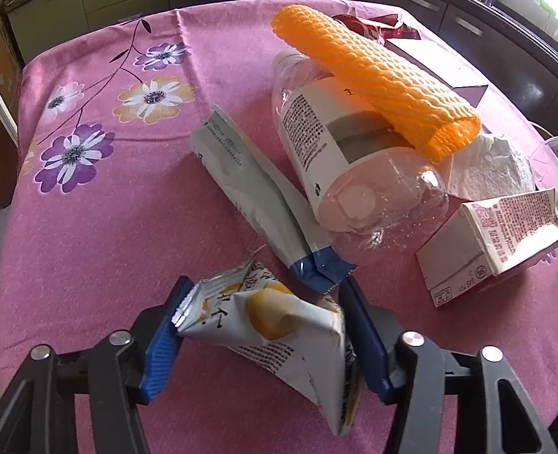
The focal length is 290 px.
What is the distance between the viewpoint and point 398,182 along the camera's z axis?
10.9 centimetres

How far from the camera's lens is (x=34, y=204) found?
0.144 m

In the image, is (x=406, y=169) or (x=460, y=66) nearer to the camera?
(x=406, y=169)

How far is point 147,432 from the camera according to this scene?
0.093 meters

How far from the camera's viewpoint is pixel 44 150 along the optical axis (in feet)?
0.556

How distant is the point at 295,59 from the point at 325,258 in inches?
4.87

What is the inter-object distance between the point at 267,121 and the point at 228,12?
220 millimetres

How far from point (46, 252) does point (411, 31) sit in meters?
0.358

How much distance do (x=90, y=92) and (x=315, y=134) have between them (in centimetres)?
23.0

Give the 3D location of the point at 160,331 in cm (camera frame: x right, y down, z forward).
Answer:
(-3.6, 3.3, 8.0)

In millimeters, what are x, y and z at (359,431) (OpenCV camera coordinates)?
(37, 93, 103)

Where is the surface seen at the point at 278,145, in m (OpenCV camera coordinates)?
(0.000, -0.054, 0.186)

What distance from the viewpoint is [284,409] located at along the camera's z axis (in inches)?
4.22

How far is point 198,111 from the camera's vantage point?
7.83 inches

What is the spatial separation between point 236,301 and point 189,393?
56 millimetres

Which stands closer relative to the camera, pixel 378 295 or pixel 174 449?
pixel 174 449

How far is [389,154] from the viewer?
108mm

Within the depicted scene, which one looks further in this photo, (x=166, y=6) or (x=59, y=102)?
(x=166, y=6)

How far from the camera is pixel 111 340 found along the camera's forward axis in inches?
2.75

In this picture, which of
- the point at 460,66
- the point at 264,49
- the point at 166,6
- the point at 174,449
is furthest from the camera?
the point at 166,6

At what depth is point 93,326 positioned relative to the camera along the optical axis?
11.4cm

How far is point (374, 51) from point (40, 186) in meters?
0.229

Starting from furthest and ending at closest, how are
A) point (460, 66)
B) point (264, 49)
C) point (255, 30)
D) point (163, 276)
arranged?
point (255, 30)
point (264, 49)
point (460, 66)
point (163, 276)
